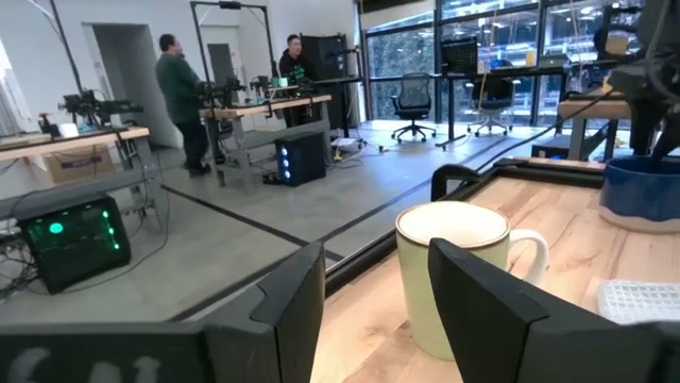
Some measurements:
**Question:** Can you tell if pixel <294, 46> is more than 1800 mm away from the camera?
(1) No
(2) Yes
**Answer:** (2) Yes

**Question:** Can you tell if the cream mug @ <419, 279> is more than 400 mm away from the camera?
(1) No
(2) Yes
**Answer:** (1) No

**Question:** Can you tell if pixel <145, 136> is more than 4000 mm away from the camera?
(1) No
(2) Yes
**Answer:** (1) No

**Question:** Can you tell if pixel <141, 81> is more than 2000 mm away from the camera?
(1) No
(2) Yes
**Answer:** (2) Yes

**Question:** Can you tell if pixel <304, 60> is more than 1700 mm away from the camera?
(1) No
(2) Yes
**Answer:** (2) Yes

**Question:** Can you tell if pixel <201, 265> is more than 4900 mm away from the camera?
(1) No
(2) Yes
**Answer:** (1) No

